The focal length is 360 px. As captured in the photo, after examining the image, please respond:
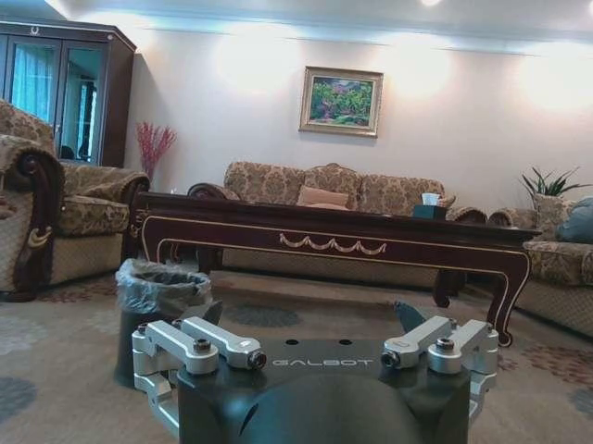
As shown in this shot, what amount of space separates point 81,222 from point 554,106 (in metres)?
4.228

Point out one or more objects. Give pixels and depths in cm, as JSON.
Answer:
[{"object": "table", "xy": [325, 243], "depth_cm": 156.1}, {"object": "trash bin", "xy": [158, 296], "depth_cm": 87.7}]

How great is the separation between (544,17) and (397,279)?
2.869 m

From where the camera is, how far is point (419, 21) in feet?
11.701

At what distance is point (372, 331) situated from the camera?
1.572m

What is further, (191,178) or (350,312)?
(191,178)

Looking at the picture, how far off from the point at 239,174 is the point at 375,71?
1739mm

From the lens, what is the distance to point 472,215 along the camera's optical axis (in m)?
2.642

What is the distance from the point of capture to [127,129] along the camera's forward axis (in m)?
3.796

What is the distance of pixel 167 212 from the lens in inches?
62.50

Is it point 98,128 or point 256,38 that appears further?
point 256,38

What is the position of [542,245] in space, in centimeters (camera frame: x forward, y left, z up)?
(202.4, -141.4, -11.9)

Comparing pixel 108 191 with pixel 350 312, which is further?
pixel 108 191

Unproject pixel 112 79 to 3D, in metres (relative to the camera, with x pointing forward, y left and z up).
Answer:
(3.447, 1.716, 1.399)

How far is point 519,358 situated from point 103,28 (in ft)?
13.233

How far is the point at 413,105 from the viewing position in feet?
11.946

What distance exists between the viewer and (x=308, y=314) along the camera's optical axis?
1764mm

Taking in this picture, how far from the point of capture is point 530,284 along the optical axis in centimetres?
212.1
